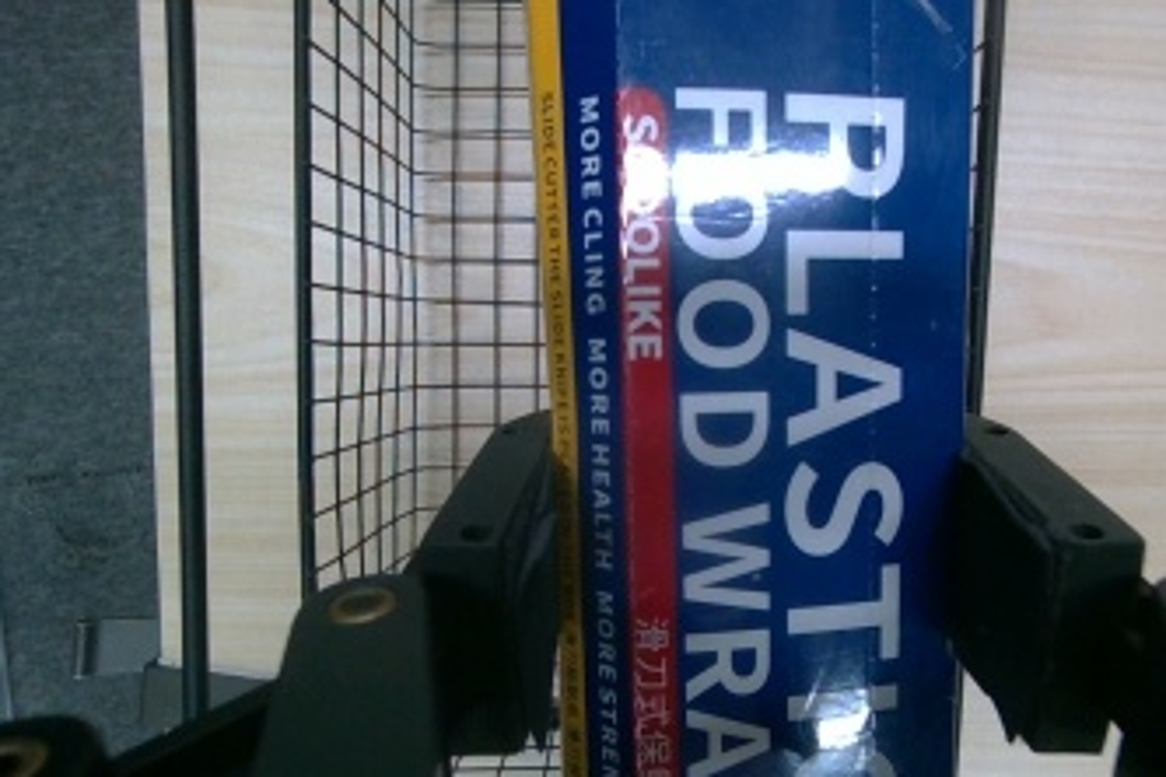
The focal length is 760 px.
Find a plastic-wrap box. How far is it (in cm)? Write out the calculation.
Location: (751, 127)
Edge pixels: (554, 420), (961, 420)
Span in pixels = 961 - 554 = 407 px
Real span ≈ 4.5 cm
Depth = focal length * real span / span in pixels = 760 * 4.5 / 407 = 8.4 cm
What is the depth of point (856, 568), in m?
0.085
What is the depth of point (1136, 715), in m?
0.069
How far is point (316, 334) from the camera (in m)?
0.237
